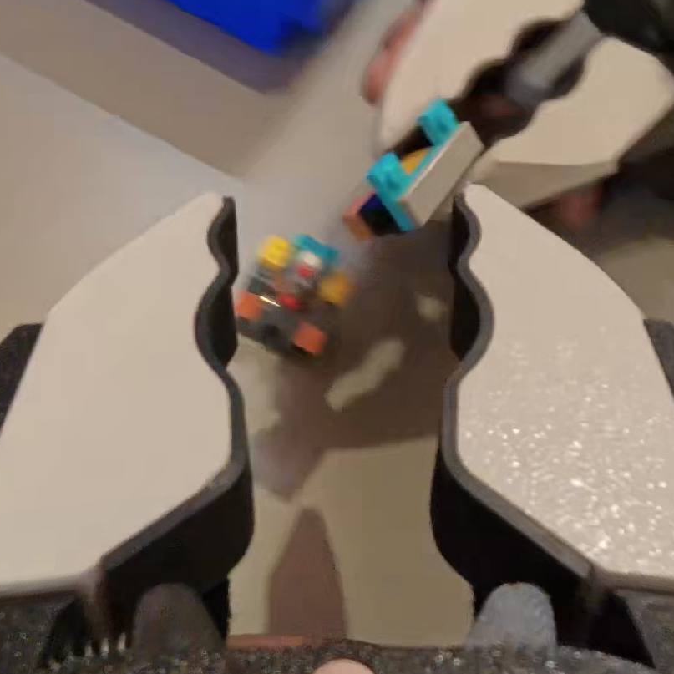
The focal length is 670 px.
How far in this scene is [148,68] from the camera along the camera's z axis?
0.944 ft

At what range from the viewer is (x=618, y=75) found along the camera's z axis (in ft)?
0.599

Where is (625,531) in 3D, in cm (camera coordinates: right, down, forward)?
(2.8, 1.8, 6.9)

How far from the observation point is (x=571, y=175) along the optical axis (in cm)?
17.2

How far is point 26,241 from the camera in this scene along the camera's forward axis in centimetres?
22.1

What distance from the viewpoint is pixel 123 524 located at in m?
0.070

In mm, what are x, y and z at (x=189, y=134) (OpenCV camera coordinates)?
(-62, -86, 274)

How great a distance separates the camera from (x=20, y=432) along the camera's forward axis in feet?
0.259

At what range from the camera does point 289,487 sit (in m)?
0.208

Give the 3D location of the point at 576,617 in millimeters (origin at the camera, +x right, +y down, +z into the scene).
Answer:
(23, 26, 69)

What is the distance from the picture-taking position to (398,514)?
216 millimetres

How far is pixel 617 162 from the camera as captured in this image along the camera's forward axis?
177 millimetres
